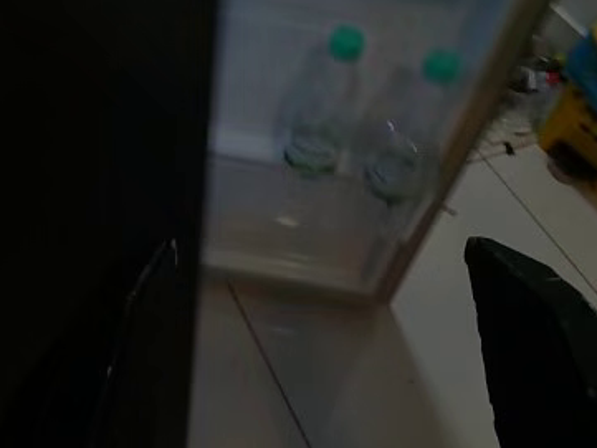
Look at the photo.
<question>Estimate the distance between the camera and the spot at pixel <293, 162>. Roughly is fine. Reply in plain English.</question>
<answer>Depth: 76 cm.</answer>
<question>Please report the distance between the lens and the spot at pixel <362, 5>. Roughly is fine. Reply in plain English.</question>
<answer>The depth is 61 cm.</answer>
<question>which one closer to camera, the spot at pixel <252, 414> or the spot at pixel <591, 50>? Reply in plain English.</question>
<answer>The spot at pixel <252, 414>, I think.</answer>
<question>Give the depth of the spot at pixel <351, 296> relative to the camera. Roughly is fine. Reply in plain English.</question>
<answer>Approximately 96 cm.</answer>
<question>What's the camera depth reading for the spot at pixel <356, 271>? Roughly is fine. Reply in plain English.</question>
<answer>96 cm from the camera.</answer>
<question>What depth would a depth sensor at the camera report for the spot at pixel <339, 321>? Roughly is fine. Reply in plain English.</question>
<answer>About 95 cm.</answer>
